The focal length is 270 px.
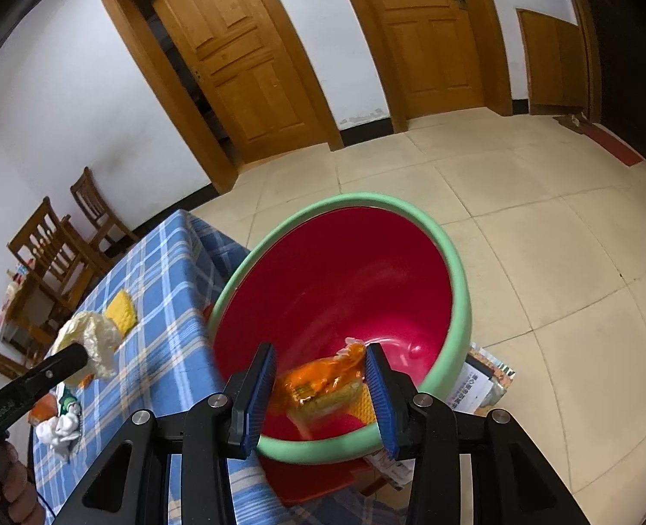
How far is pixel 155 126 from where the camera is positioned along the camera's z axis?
141.8cm

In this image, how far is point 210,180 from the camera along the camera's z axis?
1808 mm

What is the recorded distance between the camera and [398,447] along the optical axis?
0.059 m

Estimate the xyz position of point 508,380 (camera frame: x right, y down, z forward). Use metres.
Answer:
(0.279, 0.170, 0.298)

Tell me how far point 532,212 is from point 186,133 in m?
2.017

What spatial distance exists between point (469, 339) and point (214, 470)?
6.54 inches

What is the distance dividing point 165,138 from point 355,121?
131.7 centimetres

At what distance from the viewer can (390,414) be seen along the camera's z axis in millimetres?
69

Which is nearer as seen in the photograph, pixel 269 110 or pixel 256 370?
pixel 256 370

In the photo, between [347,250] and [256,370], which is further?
[347,250]

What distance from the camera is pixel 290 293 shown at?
1.116 ft

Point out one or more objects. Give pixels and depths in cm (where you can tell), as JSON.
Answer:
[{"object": "paper wad", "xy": [91, 335]}, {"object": "orange snack packet", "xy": [315, 383], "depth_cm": 11.0}]

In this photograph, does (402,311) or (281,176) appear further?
(281,176)

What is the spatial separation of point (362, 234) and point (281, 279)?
11.2 centimetres

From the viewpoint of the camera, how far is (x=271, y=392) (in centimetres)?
10.1

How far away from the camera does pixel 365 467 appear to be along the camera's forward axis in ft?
0.944

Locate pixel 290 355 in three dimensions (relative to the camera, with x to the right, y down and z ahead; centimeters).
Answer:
(-4.6, 13.2, 36.1)

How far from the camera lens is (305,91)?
5.074 feet
